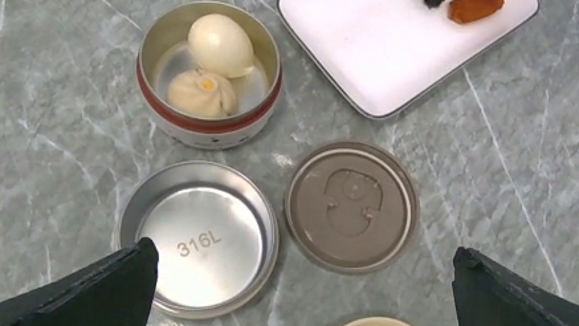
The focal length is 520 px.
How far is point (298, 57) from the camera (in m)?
0.49
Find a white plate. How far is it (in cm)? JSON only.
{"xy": [357, 13], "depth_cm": 50.6}
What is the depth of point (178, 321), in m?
0.40
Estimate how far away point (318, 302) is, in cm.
42.4
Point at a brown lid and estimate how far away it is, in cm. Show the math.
Location: (350, 202)
Endpoints: (289, 186), (414, 228)
Apparent span = sqrt((414 - 289)**2 + (228 - 186)**2) = 132 px
Physical span ~ 11.3 cm
Distance from the camera = focal length * physical span / apparent span = 520 * 11.3 / 132 = 44.5 cm
